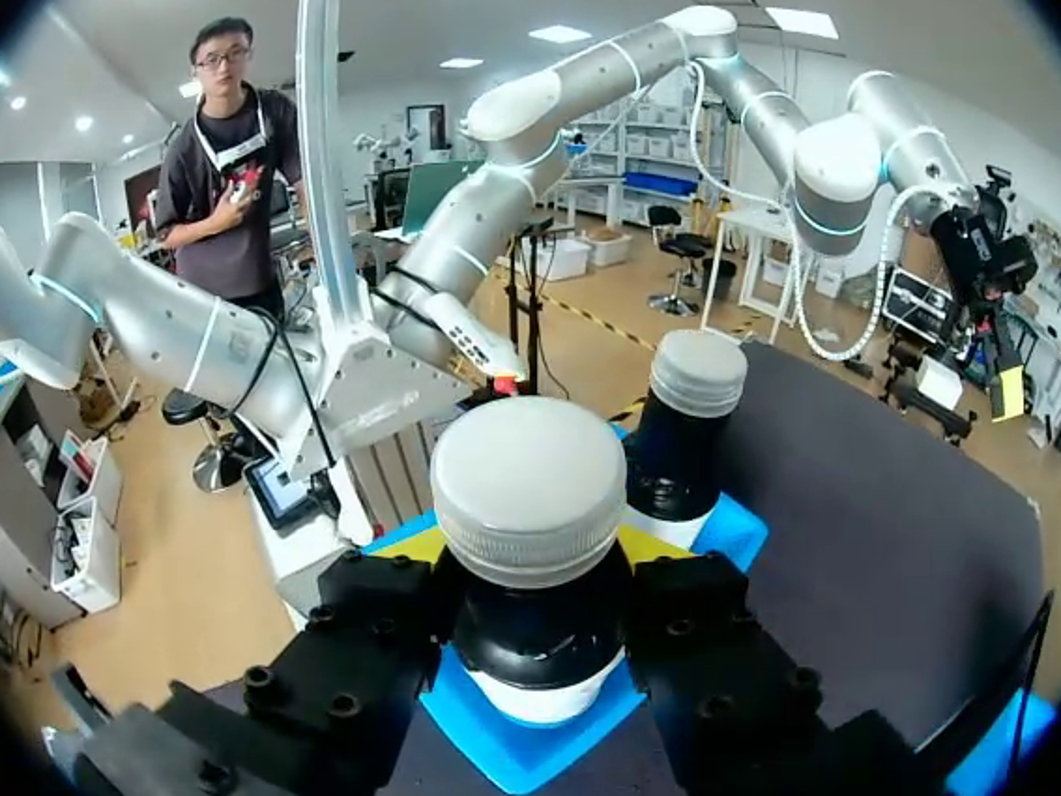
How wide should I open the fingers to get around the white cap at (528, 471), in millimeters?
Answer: About 38 mm.
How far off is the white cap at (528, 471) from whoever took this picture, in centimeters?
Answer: The depth is 7.7 cm.
